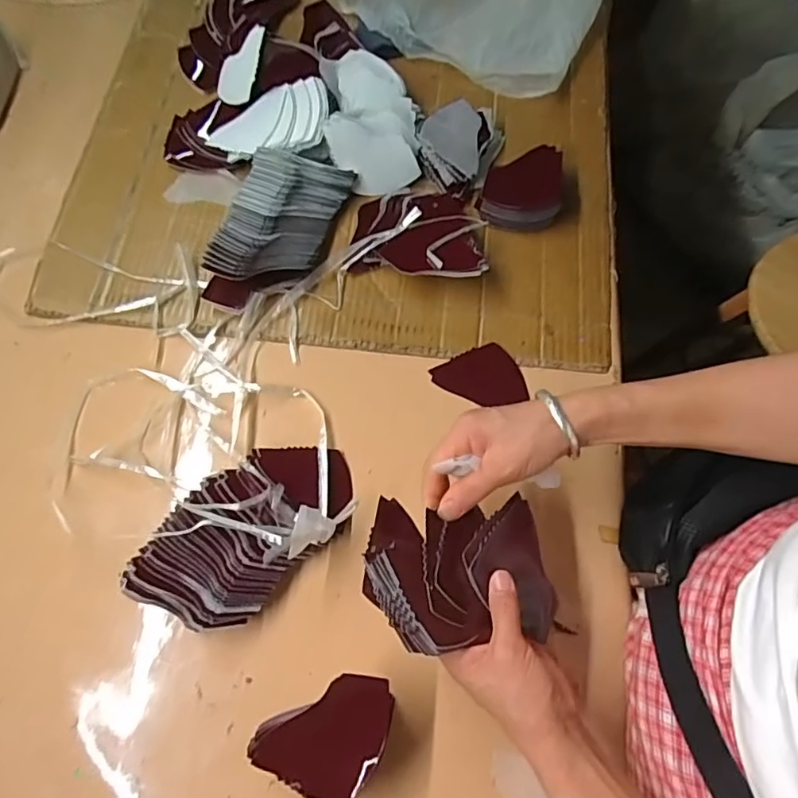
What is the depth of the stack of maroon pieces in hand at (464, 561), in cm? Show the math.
Edge pixels: (363, 591), (555, 592)
True size ≈ 14.2 cm
Apparent size = √((555 - 363)² + (592 - 591)²) = 192 px
Focal length ≈ 550 px
Distance from the camera = focal length · true size / apparent size = 550 · 14.2 / 192 = 40.7 cm
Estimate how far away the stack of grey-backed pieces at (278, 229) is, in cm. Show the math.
Edge pixels: (307, 157), (236, 310)
True size ≈ 17.4 cm
Apparent size = √((307 - 236)² + (310 - 157)²) = 169 px
Distance from the camera = focal length · true size / apparent size = 550 · 17.4 / 169 = 56.6 cm
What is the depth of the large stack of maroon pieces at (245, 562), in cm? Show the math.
Edge pixels: (172, 615), (338, 450)
True size ≈ 19.8 cm
Apparent size = √((338 - 172)² + (615 - 450)²) = 234 px
Distance from the camera = focal length · true size / apparent size = 550 · 19.8 / 234 = 46.5 cm
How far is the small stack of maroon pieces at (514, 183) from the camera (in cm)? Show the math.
Edge pixels: (478, 198), (563, 198)
True size ≈ 9.3 cm
Apparent size = 563 - 478 = 85 px
Distance from the camera = focal length · true size / apparent size = 550 · 9.3 / 85 = 60.2 cm
